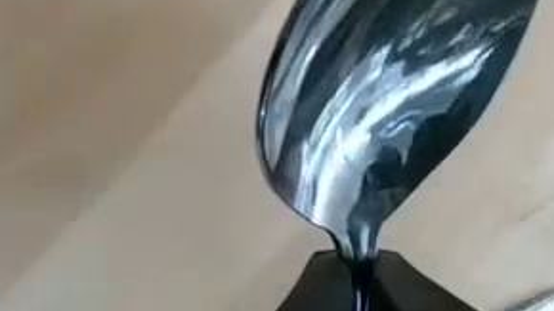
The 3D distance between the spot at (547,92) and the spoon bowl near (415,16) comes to 108 mm.
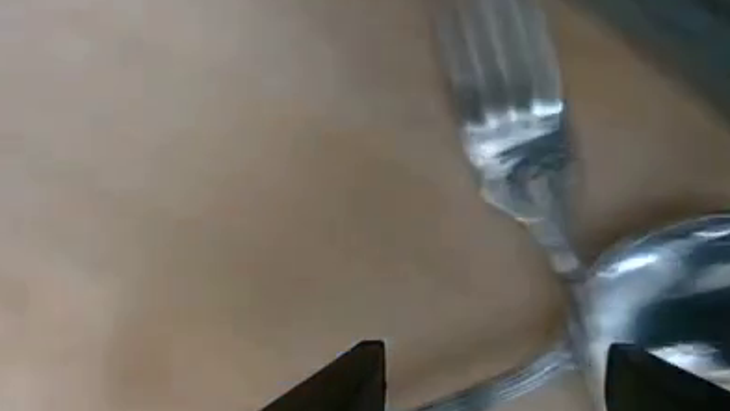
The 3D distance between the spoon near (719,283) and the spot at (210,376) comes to 109 mm.
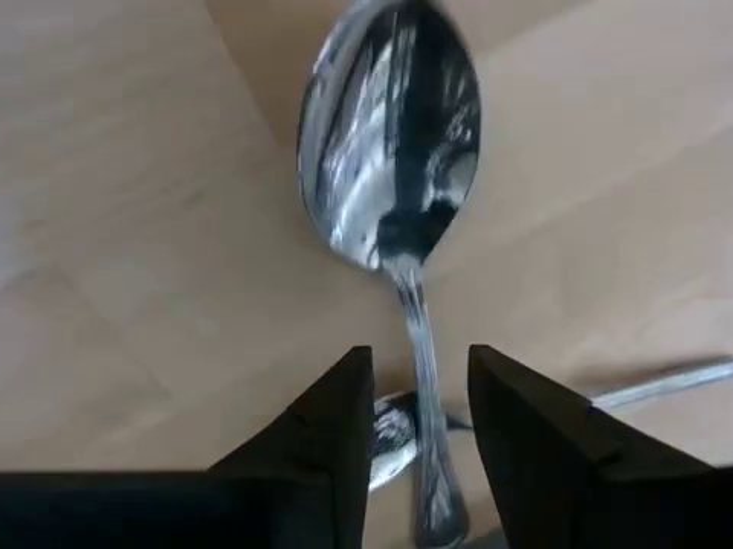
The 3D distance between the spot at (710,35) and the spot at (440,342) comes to 101 mm.
